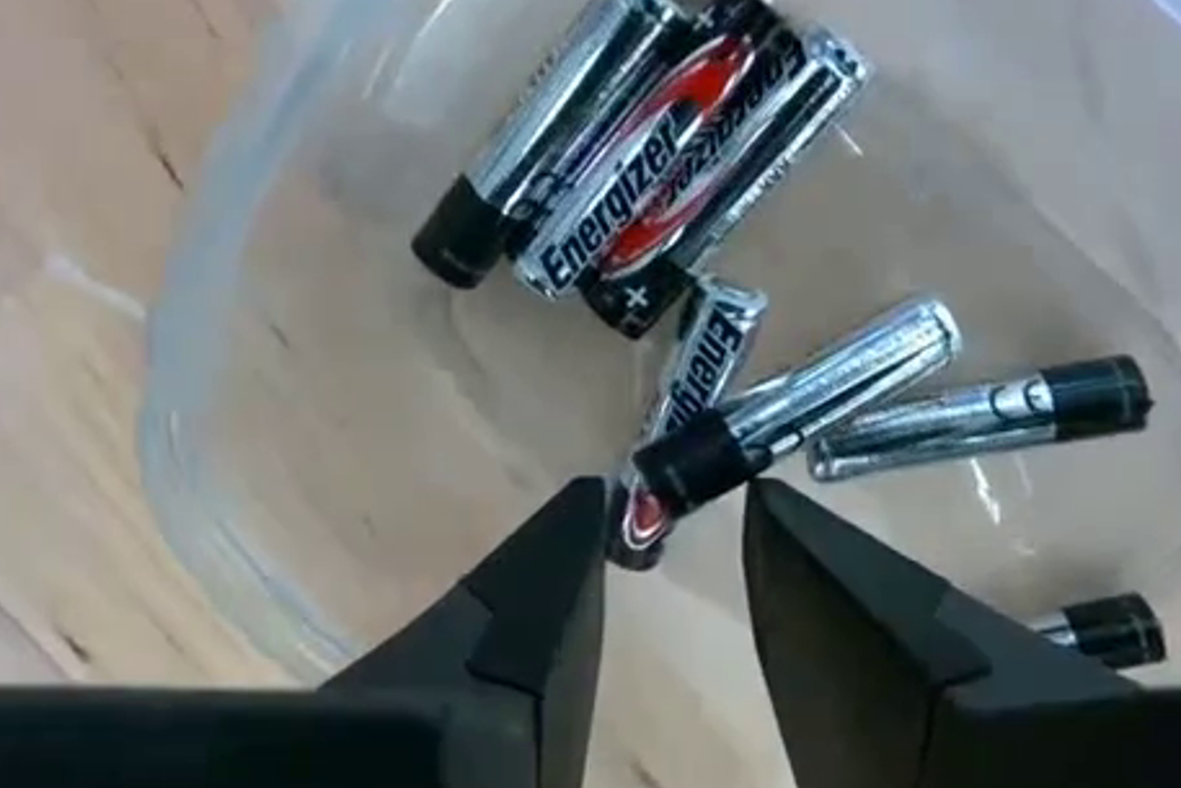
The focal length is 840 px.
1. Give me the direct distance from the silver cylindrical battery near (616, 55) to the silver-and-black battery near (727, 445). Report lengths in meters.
Looks like 0.051 meters.
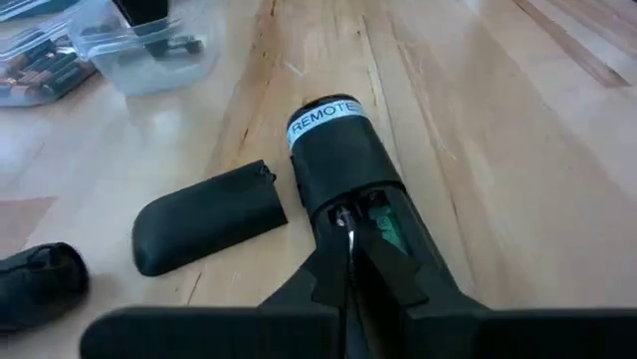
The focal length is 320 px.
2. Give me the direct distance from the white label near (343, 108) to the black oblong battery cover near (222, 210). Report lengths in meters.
Looks like 0.075 meters.
